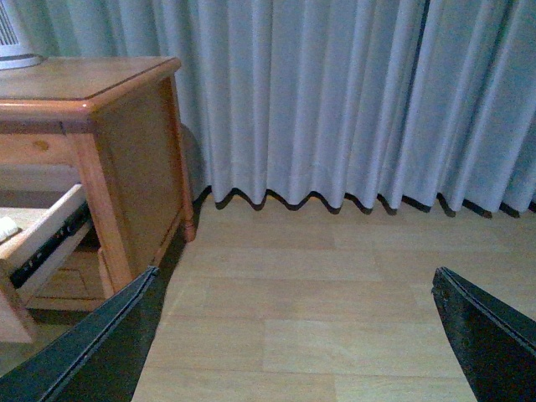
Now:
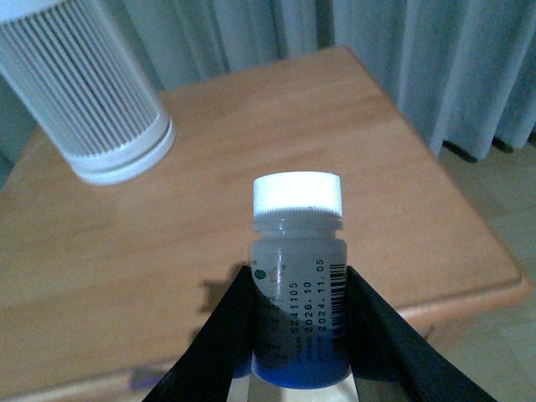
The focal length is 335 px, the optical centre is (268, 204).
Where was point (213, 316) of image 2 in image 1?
on the gripper
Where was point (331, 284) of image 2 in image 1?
moved
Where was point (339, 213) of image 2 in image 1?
out of view
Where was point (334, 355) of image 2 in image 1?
moved
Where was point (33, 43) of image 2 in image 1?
out of view
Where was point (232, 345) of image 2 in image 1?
on the gripper
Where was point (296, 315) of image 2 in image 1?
out of view
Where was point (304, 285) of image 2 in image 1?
out of view
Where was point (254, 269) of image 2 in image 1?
on the gripper
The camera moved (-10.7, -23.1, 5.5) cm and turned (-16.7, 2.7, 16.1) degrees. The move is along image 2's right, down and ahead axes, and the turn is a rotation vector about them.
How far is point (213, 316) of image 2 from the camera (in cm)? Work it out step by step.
Same point in image 1: it moves with the camera, so can't triangulate
Estimated depth: about 7.6 cm
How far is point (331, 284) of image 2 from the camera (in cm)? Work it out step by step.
Same point in image 1: it moved, so can't triangulate
Estimated depth: about 8.6 cm
